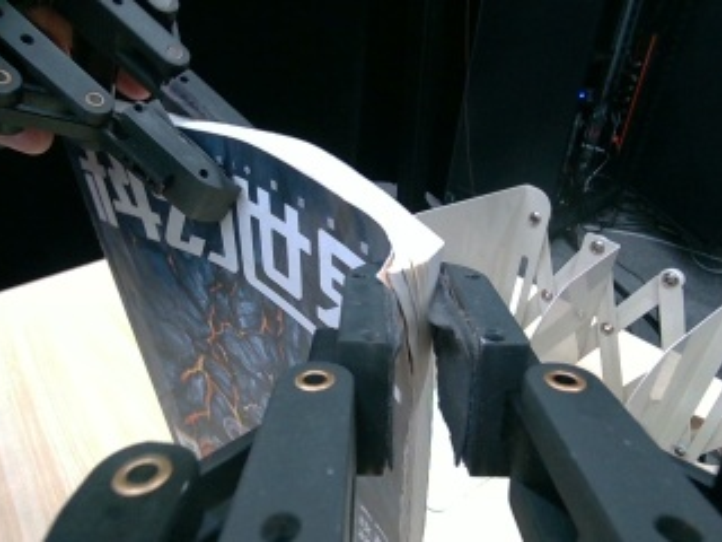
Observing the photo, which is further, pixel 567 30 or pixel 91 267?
pixel 567 30

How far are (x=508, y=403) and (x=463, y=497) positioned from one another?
29.1 centimetres

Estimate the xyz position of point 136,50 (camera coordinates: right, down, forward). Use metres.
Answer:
(-0.080, -0.078, 0.175)

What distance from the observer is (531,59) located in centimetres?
153.3

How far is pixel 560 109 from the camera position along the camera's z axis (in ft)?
5.04

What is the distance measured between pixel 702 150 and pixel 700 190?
134 mm

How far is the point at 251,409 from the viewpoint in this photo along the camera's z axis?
0.679 feet

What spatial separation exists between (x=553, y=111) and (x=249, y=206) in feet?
5.30

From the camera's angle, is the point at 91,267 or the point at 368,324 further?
the point at 91,267

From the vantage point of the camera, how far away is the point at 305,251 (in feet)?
0.48

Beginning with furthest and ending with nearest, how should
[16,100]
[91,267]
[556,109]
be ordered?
[556,109], [91,267], [16,100]

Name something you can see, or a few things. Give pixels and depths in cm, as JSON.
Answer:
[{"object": "magazine", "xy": [233, 328], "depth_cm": 19.5}]

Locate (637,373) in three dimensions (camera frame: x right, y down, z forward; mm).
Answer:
(248, 92, 435)

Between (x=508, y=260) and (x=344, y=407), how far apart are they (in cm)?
33.3

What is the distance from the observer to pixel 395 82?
159.7 cm

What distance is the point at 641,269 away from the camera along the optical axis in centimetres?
176.6

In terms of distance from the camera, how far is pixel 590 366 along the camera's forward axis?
1.423 feet

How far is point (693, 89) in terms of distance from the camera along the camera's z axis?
1608 millimetres
